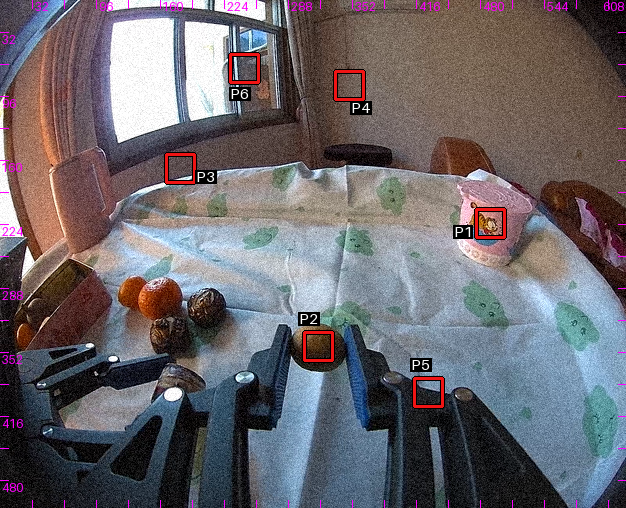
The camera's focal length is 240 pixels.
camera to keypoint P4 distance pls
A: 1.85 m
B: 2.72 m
A

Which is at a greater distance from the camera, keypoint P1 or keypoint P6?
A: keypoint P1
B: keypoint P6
B

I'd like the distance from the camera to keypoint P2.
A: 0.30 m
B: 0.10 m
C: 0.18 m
B

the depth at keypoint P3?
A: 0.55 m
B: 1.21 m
B

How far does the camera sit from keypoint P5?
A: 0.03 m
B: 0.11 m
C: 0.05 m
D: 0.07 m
D

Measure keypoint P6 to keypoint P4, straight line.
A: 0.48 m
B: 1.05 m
B

